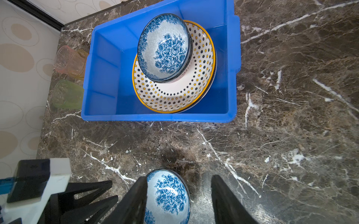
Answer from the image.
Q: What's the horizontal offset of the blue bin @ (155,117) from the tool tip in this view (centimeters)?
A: 4.3 centimeters left to line up with the blue bin @ (155,117).
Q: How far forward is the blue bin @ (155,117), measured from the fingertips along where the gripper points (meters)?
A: Approx. 0.143 meters.
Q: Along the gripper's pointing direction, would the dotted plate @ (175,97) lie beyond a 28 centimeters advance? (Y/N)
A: N.
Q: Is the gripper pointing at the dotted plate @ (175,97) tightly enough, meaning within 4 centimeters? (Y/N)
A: Y.
